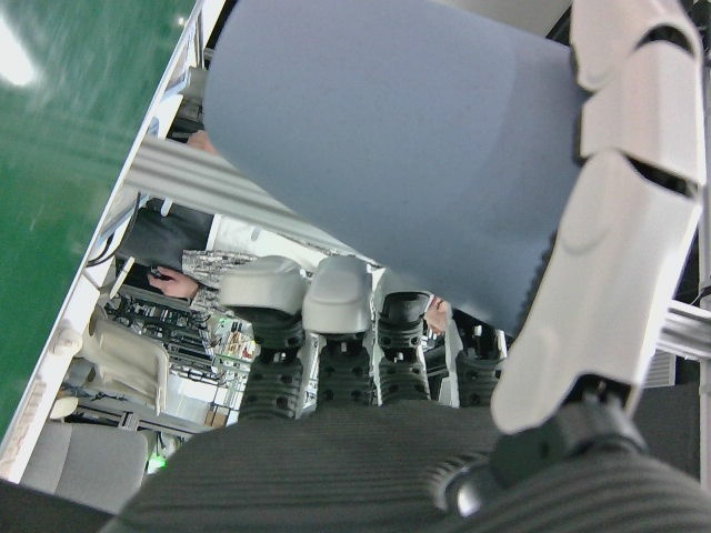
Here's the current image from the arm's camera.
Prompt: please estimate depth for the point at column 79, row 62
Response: 30.0 cm

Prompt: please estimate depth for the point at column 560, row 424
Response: 7.3 cm

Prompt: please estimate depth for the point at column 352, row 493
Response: 9.6 cm

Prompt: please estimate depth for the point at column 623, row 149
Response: 7.6 cm

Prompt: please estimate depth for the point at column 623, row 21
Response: 8.6 cm

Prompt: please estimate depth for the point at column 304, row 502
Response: 9.5 cm

